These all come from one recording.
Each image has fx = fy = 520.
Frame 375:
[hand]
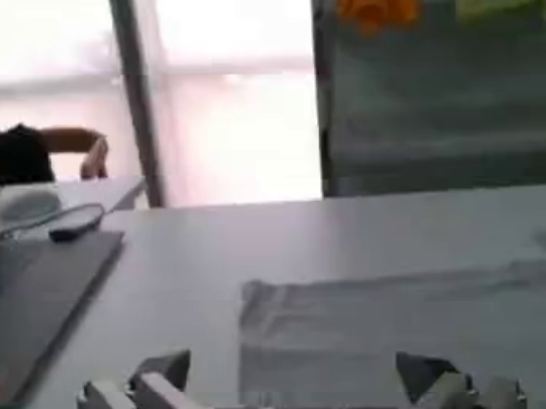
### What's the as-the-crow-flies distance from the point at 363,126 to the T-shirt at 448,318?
Roughly 3.5 feet

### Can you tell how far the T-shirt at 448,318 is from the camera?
Roughly 1.5 feet

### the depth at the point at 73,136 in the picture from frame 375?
Roughly 6.1 feet

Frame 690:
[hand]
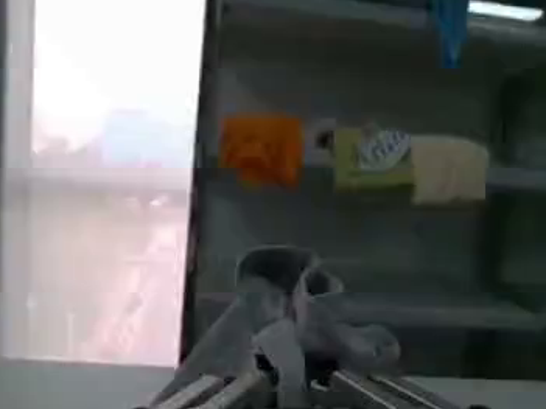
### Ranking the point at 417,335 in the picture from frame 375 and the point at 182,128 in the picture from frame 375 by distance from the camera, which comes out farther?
The point at 182,128 in the picture from frame 375

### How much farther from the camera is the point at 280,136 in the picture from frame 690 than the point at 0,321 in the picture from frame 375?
2.1 feet

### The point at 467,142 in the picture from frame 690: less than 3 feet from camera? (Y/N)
N

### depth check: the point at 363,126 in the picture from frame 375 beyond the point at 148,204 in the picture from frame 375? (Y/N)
N

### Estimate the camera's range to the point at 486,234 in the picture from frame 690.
Roughly 5.4 feet

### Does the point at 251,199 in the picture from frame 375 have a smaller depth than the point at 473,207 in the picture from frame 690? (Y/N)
N

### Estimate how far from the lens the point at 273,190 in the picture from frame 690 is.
Roughly 5.1 feet

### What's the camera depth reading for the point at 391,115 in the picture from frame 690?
Roughly 5.3 feet

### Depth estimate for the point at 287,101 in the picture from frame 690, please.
Roughly 5.1 feet

